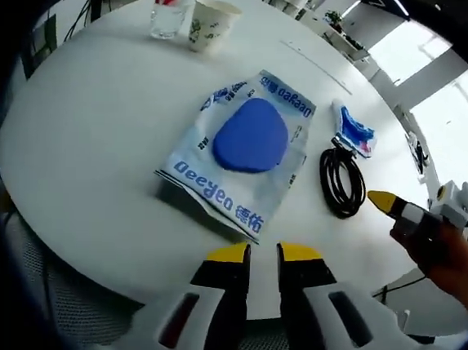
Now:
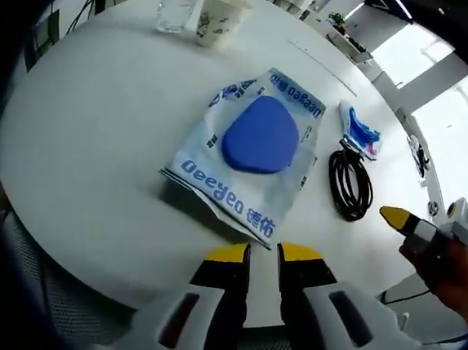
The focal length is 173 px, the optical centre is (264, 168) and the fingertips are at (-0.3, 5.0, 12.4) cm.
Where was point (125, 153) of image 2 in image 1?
[123, 156]
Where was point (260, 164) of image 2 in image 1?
[251, 164]
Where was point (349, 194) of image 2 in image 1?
[340, 191]
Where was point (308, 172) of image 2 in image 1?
[297, 170]
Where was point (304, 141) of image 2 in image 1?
[294, 141]
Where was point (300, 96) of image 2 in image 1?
[290, 97]
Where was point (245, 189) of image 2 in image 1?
[235, 188]
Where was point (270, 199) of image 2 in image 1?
[260, 197]
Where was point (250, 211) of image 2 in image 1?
[239, 208]
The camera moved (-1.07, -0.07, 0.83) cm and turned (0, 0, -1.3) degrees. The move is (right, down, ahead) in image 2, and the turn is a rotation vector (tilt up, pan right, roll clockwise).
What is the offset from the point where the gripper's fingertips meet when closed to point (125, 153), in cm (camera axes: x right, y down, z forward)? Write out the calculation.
Match in image 1: (123, 156)
Lens distortion: too large to triangulate
Depth by eye ≈ 10.7 cm
Right of the camera ≈ -11.3 cm
Down from the camera ≈ -1.2 cm
From the fingertips = (right, down, depth) - fingertips = (-11.3, -1.2, 10.7) - (-0.3, 5.0, 12.4) = (-11.0, -6.2, -1.7) cm
Between the fingers? no
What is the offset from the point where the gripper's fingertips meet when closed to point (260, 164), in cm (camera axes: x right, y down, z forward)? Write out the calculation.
Match in image 1: (251, 164)
Lens distortion: small
Without the rotation = (251, 164) rotated by (0, 0, 1.3) degrees = (251, 164)
Parallax in x = 251 - 260 = -9 px, too small to triangulate
Depth by eye ≈ 16.2 cm
Right of the camera = (x - centre x) × depth / focal length = (260 - 264) × 16.2 / 173 = -0.4 cm
Down from the camera = (y - centre y) × depth / focal length = (164 - 168) × 16.2 / 173 = -0.4 cm
From the fingertips = (right, down, depth) - fingertips = (-0.4, -0.4, 16.2) - (-0.3, 5.0, 12.4) = (-0.1, -5.4, 3.8) cm
Between the fingers? no
